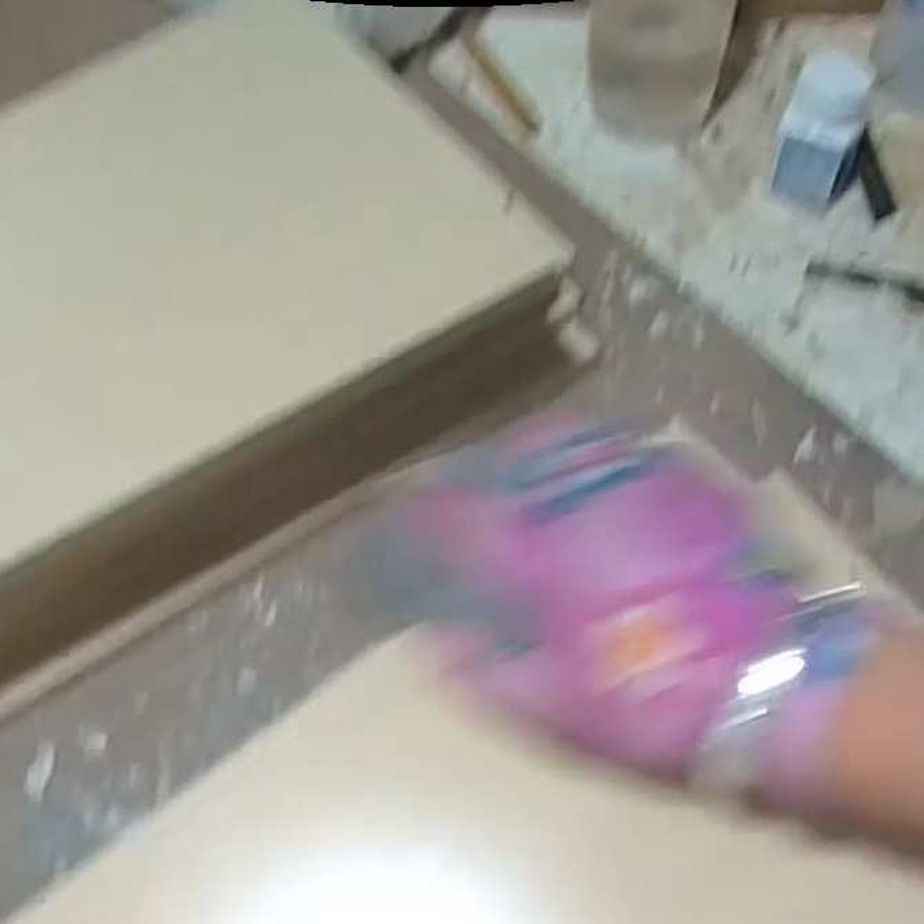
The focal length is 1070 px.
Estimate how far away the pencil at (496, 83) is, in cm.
65.2
